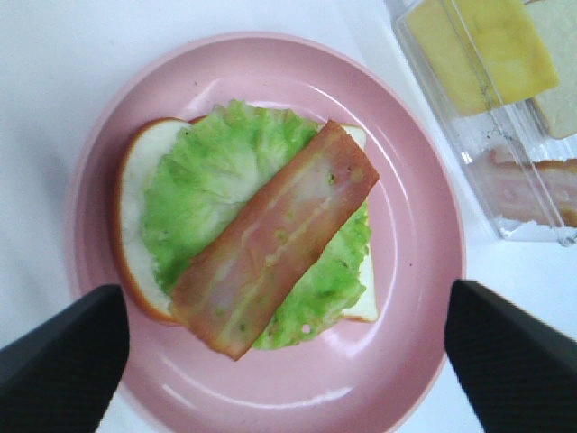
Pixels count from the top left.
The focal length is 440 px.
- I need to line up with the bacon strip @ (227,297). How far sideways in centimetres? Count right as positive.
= -2.5
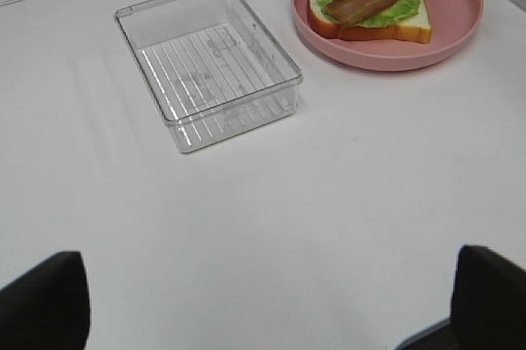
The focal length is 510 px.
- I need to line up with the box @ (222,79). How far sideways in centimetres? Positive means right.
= -4.4
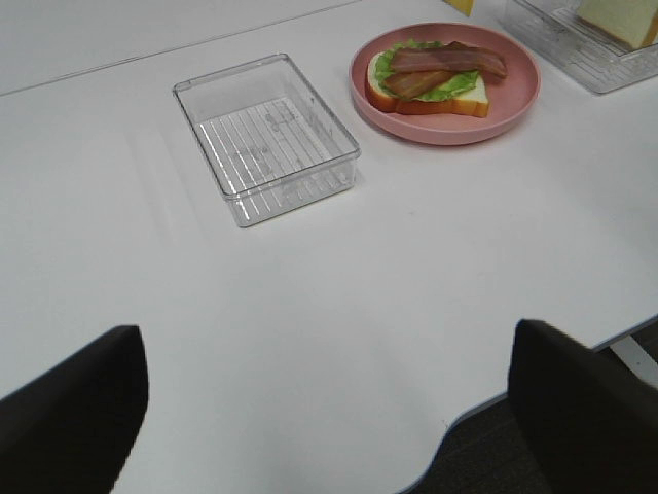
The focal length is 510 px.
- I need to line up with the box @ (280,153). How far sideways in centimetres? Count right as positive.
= -4.4
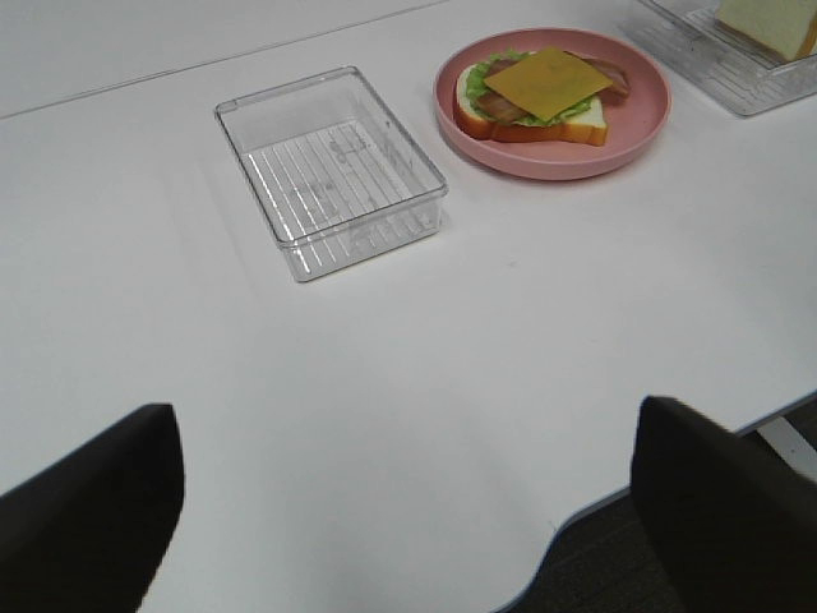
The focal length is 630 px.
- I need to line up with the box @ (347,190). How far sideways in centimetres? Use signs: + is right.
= -4.4
